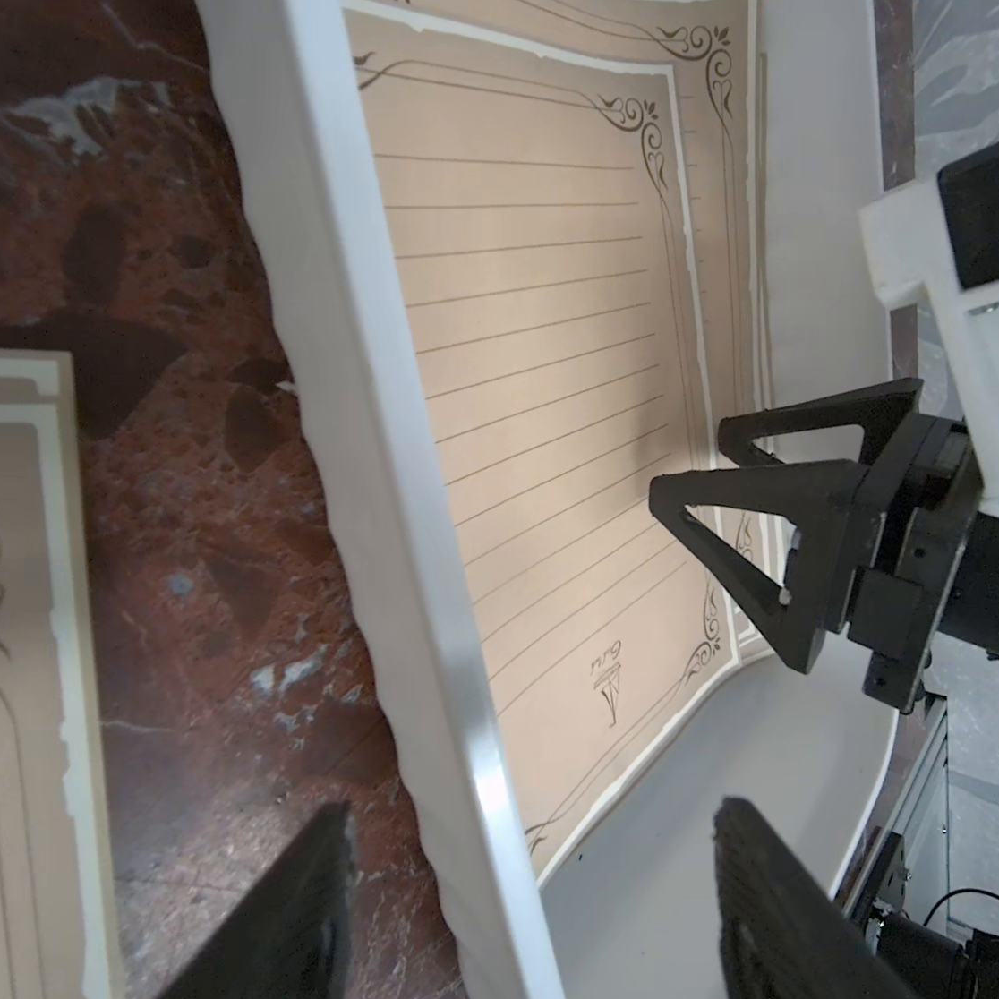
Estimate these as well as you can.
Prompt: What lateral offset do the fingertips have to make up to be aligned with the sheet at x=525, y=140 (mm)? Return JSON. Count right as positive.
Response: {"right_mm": -3}

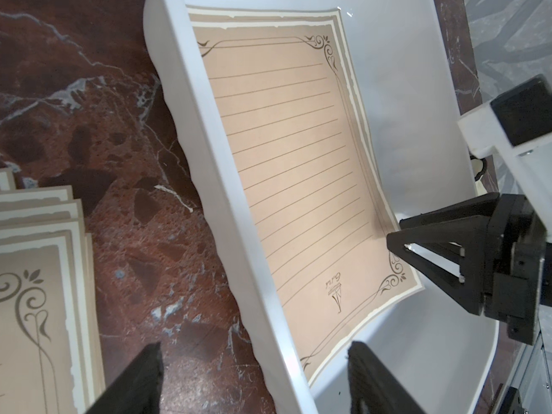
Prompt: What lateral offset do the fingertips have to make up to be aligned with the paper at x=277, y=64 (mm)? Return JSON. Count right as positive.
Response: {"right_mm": 18}

